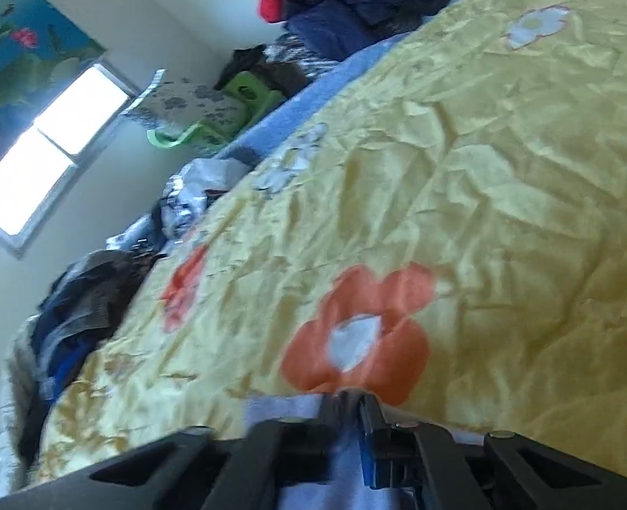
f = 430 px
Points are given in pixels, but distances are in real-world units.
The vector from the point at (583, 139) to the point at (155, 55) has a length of 2.67 m.
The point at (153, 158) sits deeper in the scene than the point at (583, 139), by 2.04 m.
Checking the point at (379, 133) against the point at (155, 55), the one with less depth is the point at (379, 133).
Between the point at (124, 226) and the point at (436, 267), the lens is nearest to the point at (436, 267).
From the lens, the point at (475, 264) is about 0.18 m away.
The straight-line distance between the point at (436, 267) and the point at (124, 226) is 2.14 m.
